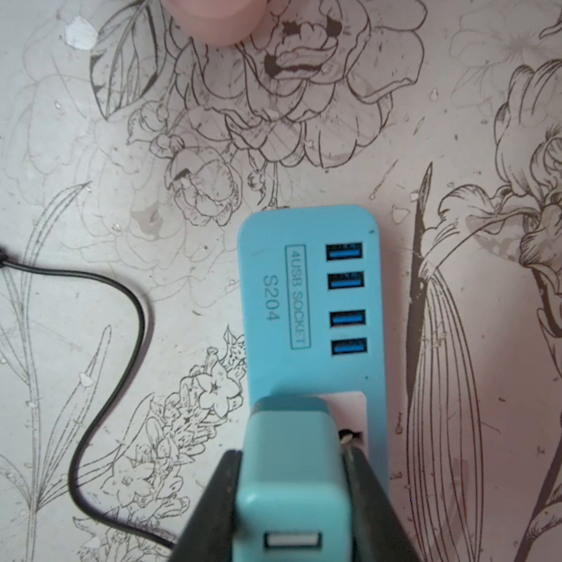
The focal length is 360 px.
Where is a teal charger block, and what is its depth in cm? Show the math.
Position in the image: (291, 508)
Endpoints: (237, 493), (348, 493)
Size in the image = 348 − 237 = 111 px
Actual size ≈ 2.3 cm
Distance from the camera = focal length × actual size ÷ size in the image = 360 × 2.3 ÷ 111 = 7.5 cm
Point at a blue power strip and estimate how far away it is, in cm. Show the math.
Position in the image: (309, 254)
Endpoints: (246, 352), (383, 345)
Size in the image = √((383 − 246)² + (352 − 345)²) = 137 px
Actual size ≈ 4.7 cm
Distance from the camera = focal length × actual size ÷ size in the image = 360 × 4.7 ÷ 137 = 12.4 cm
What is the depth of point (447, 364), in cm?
15.8
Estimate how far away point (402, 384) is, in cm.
15.8
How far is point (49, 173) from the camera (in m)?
0.143
